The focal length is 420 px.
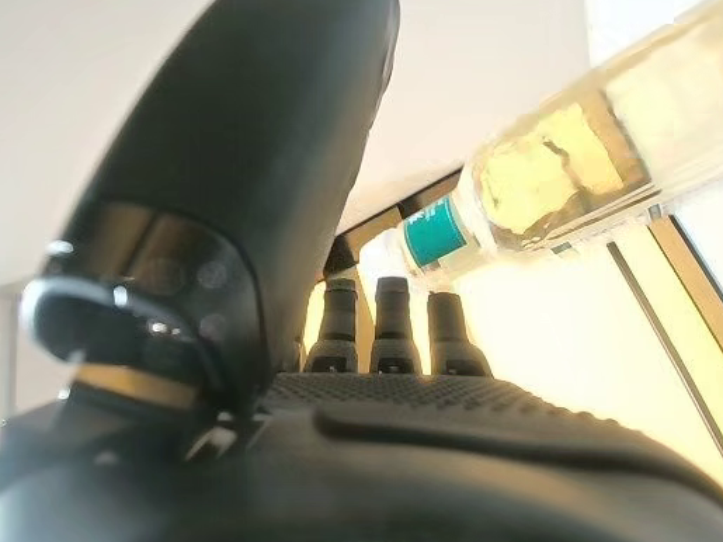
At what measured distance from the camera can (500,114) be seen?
1.773ft

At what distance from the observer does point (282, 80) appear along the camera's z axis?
63mm

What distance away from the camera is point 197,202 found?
0.053m

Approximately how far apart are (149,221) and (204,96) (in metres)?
0.020

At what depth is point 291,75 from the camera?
2.54 inches

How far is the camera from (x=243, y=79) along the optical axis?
0.199 ft

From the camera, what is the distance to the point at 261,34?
6.6 centimetres

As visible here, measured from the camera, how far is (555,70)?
494mm

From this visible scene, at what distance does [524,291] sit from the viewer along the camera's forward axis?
673mm

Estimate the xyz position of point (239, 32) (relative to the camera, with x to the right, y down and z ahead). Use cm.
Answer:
(-1.9, -3.7, 6.4)

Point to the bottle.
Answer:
(612, 132)

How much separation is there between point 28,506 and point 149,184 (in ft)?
0.138

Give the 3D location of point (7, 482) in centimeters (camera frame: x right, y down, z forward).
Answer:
(-4.4, 2.6, 4.9)
